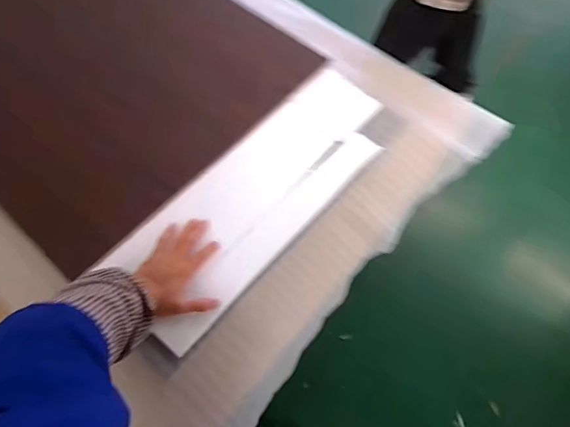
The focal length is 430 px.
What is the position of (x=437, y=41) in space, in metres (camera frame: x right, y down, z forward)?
(0.575, -0.652, 1.678)

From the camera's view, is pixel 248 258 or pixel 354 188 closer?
pixel 248 258

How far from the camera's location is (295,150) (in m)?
0.78

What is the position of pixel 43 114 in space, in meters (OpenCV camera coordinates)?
(-0.673, -0.277, 1.146)

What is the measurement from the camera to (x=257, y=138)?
78.2 cm

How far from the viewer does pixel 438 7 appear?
1.29 m

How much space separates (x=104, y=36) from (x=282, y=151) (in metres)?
0.88

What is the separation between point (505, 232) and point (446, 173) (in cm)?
162.8

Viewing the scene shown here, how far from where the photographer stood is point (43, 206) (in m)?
1.30

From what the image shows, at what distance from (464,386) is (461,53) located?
5.112 feet

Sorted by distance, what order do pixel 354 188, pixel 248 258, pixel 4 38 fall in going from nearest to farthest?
pixel 248 258 → pixel 354 188 → pixel 4 38

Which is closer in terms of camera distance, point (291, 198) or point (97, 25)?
point (291, 198)

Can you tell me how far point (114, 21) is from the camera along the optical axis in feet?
4.26

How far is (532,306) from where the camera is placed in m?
2.13

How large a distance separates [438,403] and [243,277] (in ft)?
6.42

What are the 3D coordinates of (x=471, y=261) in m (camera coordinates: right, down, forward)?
(0.962, 0.250, 2.313)

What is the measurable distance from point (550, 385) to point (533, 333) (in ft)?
0.74

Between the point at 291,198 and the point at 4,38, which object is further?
the point at 4,38

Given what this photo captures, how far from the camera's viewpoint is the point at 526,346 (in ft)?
6.91

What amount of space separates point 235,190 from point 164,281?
193 millimetres

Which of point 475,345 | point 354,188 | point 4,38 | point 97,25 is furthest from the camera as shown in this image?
point 475,345

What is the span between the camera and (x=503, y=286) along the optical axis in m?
2.22

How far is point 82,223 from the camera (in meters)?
1.47
